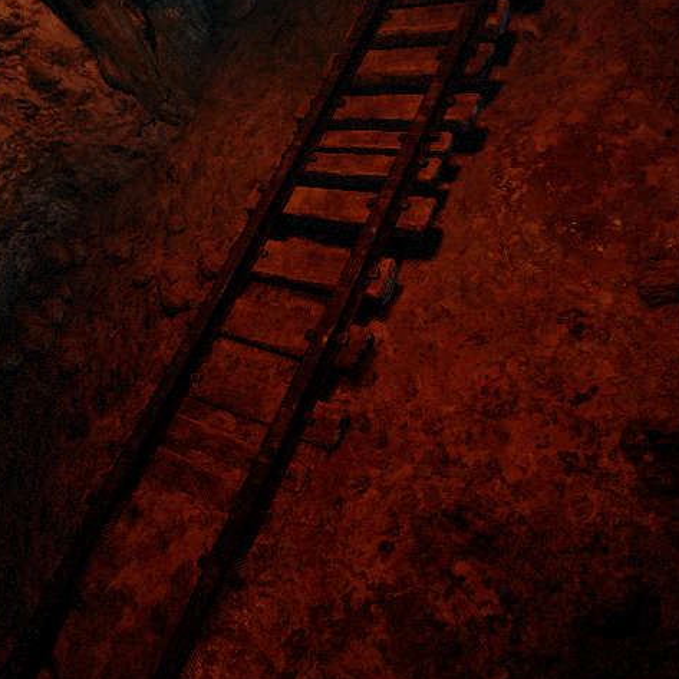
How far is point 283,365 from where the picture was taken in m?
2.39

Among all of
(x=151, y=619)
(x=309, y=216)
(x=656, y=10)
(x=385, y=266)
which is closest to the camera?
(x=151, y=619)

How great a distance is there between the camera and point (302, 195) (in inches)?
111

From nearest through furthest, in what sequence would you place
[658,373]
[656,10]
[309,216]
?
[658,373] → [309,216] → [656,10]

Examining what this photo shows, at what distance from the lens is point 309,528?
6.21 feet

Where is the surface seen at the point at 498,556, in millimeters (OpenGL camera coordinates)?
(610, -843, -1767)

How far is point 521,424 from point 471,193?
1.41 metres

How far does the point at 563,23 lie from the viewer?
3327 millimetres

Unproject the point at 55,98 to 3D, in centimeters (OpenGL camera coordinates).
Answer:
(-208, 175, -334)

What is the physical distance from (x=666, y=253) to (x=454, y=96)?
4.61 ft

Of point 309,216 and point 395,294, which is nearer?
point 395,294

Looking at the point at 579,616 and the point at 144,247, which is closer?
the point at 579,616

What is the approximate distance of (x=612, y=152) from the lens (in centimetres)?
262

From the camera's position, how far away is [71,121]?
3.46 m

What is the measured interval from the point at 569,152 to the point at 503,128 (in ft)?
1.63

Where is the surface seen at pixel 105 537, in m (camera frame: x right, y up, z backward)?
(-1.14, -0.97, -2.08)

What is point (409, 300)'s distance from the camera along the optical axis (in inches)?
98.9

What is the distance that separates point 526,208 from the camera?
2592 millimetres

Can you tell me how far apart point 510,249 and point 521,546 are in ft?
4.84

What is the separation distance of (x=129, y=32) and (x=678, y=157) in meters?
3.47

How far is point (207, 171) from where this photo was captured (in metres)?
3.54

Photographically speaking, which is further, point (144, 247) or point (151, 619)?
point (144, 247)

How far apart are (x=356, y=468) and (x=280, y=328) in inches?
33.1
